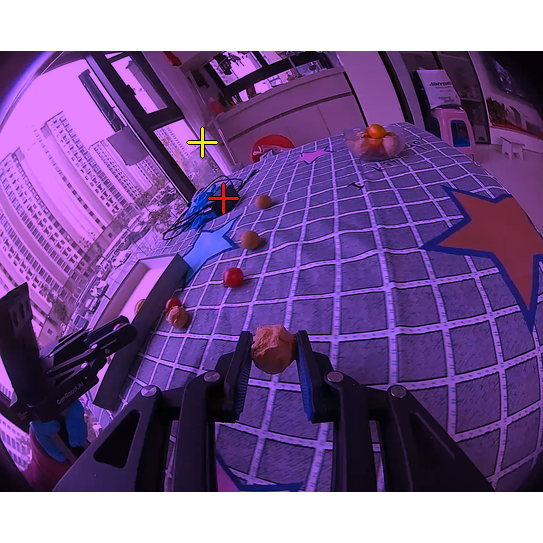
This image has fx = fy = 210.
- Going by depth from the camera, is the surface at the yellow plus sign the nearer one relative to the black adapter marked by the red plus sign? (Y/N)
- N
